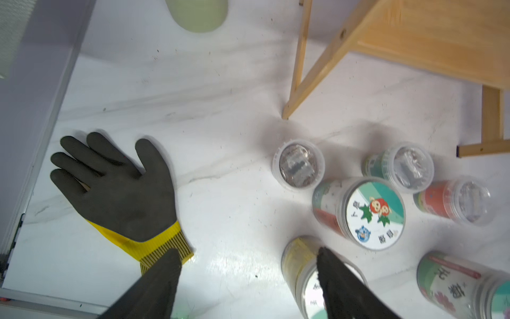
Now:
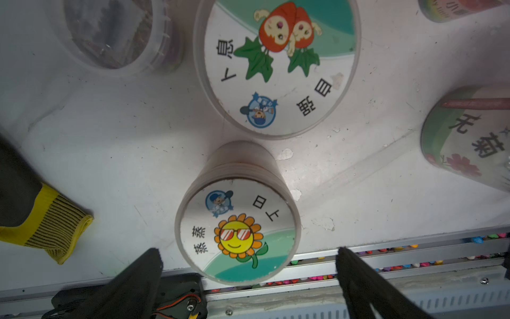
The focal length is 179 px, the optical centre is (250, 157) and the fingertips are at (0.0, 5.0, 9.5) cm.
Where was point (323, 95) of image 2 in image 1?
[389, 237]
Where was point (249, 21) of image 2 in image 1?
[367, 199]
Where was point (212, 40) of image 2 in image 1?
[352, 200]
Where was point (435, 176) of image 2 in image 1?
[426, 307]
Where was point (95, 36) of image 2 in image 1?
[288, 170]
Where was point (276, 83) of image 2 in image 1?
[371, 224]
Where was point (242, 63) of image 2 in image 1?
[360, 212]
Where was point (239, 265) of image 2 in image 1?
out of view
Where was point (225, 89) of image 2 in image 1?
[351, 220]
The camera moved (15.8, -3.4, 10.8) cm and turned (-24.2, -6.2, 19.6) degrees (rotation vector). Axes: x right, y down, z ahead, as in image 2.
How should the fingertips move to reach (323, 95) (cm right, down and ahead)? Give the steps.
Match in image 1: (389, 237)
Lens distortion: small
Corrected for the turn = (389, 237) rotated by (24.2, 6.2, -19.6) degrees = (424, 106)
Parallax in x = 424 - 323 = 101 px
Pixels from centre = 424 - 250 = 174 px
Depth = (focal length * move right - pixels from centre * move ahead) / parallax = (179 * 15.8 - 174 * 10.8) / 101 = (2828.2 - 1879.2) / 101 = 949 / 101 = 9.4 cm
Right of the camera ≈ 3.8 cm
Down from the camera ≈ -3.1 cm
Offset = (right, down, depth) - fingertips = (3.8, -3.1, 9.4) - (0.0, 5.0, 9.5) = (3.8, -8.1, -0.1) cm
Is that point where the fingertips would close? no
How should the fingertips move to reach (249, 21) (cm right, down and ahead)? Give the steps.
Match in image 1: (367, 199)
Lens distortion: small
Corrected for the turn = (367, 199) rotated by (24.2, 6.2, -19.6) degrees = (397, 73)
Parallax in x = 397 - 249 = 148 px
Pixels from centre = 397 - 250 = 147 px
Depth = (focal length * move right - pixels from centre * move ahead) / parallax = (179 * 15.8 - 147 * 10.8) / 148 = (2828.2 - 1587.6) / 148 = 1240.6 / 148 = 8.4 cm
Right of the camera ≈ -0.1 cm
Down from the camera ≈ -6.0 cm
Offset = (right, down, depth) - fingertips = (-0.1, -6.0, 8.4) - (0.0, 5.0, 9.5) = (-0.1, -11.0, -1.1) cm
Is that point where the fingertips would close? no
